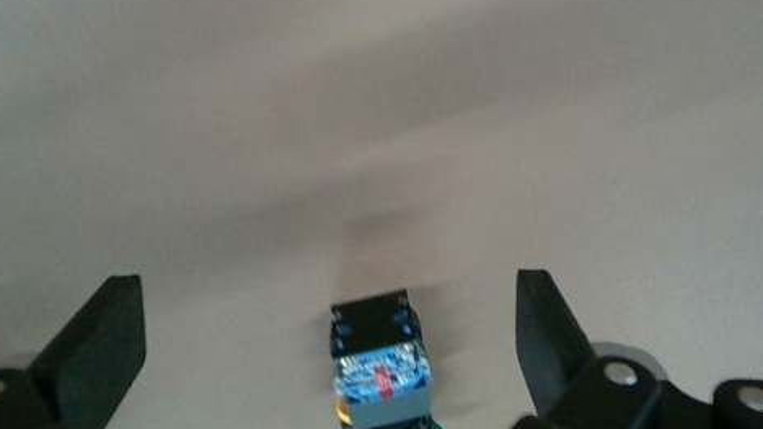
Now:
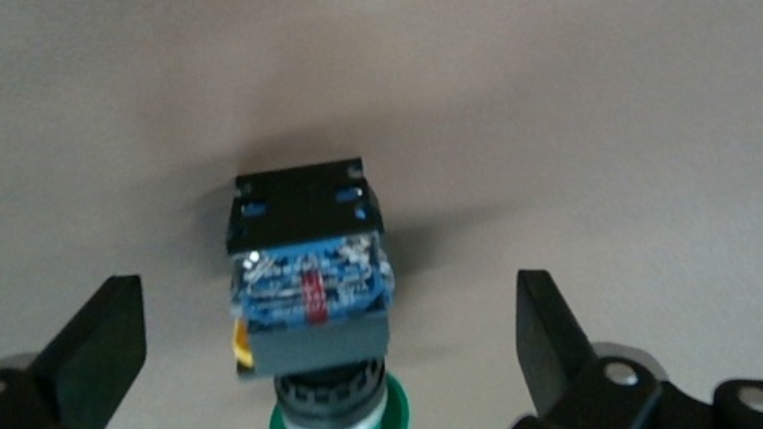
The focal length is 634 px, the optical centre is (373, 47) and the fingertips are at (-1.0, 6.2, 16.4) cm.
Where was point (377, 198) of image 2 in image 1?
[418, 316]
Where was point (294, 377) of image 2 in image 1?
out of view
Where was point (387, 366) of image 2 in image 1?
[434, 419]
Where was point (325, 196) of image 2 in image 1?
[385, 318]
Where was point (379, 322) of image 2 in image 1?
[423, 393]
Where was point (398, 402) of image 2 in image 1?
out of view
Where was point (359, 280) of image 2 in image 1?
[408, 369]
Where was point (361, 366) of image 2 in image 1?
[415, 420]
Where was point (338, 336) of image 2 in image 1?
[400, 403]
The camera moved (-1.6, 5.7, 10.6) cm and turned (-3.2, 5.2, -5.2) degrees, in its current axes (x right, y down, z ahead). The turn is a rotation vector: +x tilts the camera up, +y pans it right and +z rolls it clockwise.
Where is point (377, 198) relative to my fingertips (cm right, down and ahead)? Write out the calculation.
Same point in image 1: (418, 316)
Lens distortion: small
Without the rotation = (418, 316) rotated by (3.2, -5.2, 5.2) degrees = (338, 275)
Disparity in y = 275 − 198 = 77 px
Pixels from centre = 275 − 47 = 228 px
Depth = (focal length × move down − pixels from centre × move ahead) / disparity = (634 × 5.7 − 228 × 10.6) / 77 = (3613.8 − 2416.8) / 77 = 1197 / 77 = 15.5 cm
Right of the camera = (x − centre x) × depth / focal length = (377 − 373) × 15.5 / 634 = 0.1 cm
Down from the camera = (y − centre y) × depth / focal length = (198 − 47) × 15.5 / 634 = 3.7 cm
Offset = (right, down, depth) − fingertips = (0.1, 3.7, 15.5) − (-1.0, 6.2, 16.4) = (1.1, -2.5, -0.9) cm
Between the fingers? no
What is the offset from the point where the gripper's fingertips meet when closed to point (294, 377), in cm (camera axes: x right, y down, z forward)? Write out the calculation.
Same point in image 1: out of view, so can't triangulate
Depth ≈ 15.4 cm
Right of the camera = (x − centre x) × depth / focal length = (294 − 373) × 15.4 / 634 = -1.9 cm
Down from the camera = (y − centre y) × depth / focal length = (377 − 47) × 15.4 / 634 = 8.0 cm
Offset = (right, down, depth) − fingertips = (-1.9, 8.0, 15.4) − (-1.0, 6.2, 16.4) = (-0.9, 1.8, -1.0) cm
Between the fingers? maybe
